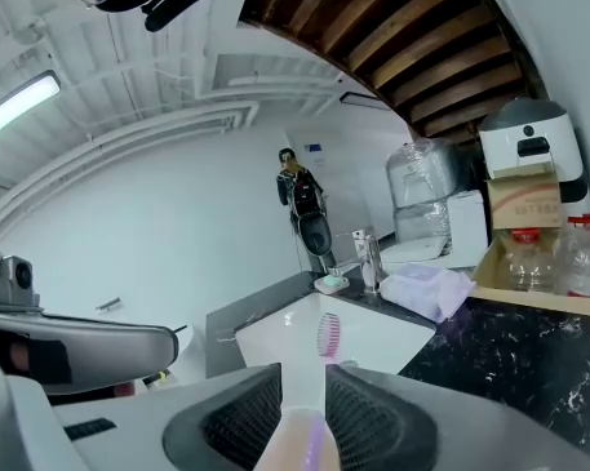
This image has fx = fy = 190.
1. The sink @ <389, 337> vs the spot at <233, 114>: is the first one nearer the camera?
Yes
2. Seen from the camera, which is farther off, the spot at <451, 182> or the spot at <231, 350>? Reply in plain English.
Probably the spot at <451, 182>.
3. Estimate how far the spot at <349, 235> lies from the sink @ <389, 337> in the physical scene. [meters] No need to be exact. Reply in plain English.
Around 2.78 m.
